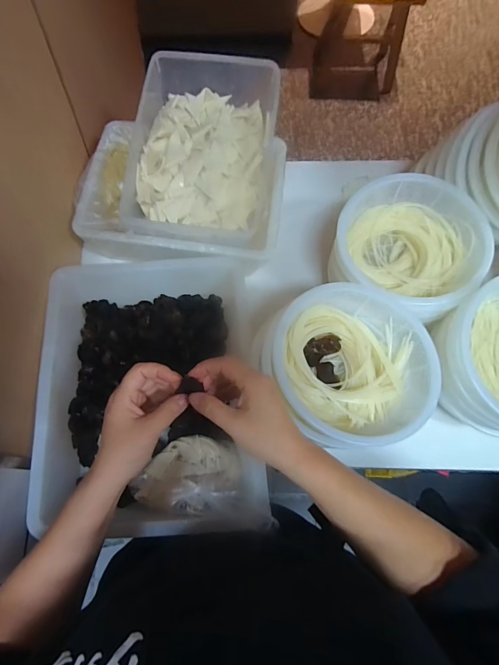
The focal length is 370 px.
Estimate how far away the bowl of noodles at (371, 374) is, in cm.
43.5
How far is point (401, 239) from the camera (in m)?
0.467
